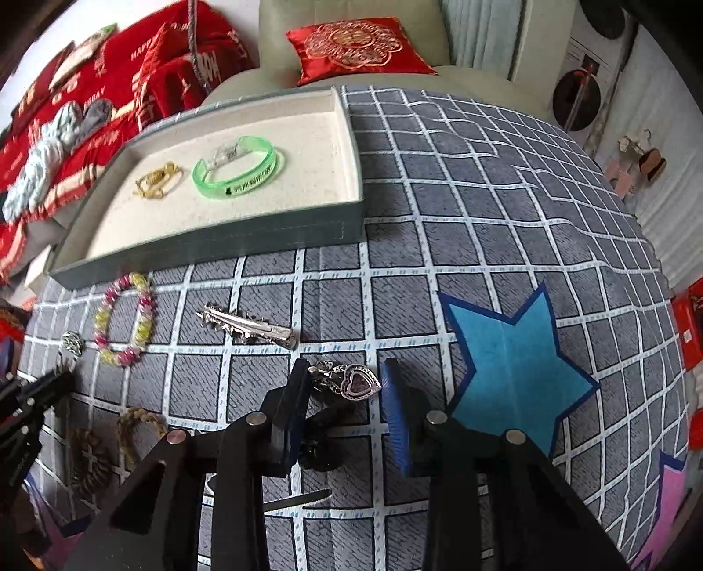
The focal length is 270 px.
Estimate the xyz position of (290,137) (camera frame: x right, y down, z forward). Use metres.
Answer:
(-0.053, -0.160, 0.228)

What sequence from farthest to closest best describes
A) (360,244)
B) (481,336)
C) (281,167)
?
(281,167), (360,244), (481,336)

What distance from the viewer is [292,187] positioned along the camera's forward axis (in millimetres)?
190

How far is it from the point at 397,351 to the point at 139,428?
0.159 meters

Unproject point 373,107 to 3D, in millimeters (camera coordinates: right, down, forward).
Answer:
(35, -231, 263)

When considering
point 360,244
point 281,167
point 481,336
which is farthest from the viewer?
point 281,167

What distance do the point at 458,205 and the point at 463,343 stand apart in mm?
108

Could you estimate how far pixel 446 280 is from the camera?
0.500 ft

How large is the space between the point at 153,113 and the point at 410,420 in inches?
37.91

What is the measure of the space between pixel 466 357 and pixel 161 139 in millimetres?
392

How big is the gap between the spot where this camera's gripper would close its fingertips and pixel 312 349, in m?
0.022

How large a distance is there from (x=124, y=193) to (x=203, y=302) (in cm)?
21.5

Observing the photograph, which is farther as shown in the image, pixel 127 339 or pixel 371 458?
pixel 127 339

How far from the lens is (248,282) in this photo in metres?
0.156

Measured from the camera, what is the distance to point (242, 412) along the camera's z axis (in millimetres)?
121

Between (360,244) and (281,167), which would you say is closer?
(360,244)

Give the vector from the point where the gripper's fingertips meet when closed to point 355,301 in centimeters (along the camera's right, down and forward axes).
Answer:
(0.5, -3.6, 1.9)

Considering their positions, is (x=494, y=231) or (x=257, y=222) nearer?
(x=257, y=222)

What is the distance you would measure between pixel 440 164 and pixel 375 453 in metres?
0.224

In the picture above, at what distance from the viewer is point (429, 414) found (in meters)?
0.074

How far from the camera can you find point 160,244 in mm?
137

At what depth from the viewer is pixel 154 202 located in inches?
7.72

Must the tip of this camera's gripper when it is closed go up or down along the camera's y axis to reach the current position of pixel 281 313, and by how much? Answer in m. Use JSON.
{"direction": "up", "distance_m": 0.029}

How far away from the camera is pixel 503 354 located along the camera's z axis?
0.131m

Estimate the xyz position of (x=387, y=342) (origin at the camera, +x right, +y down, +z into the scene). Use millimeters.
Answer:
(22, 22, 137)

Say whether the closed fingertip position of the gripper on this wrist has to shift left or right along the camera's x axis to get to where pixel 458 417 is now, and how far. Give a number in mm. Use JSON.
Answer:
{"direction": "right", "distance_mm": 56}

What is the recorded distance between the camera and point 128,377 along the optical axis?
12.8cm
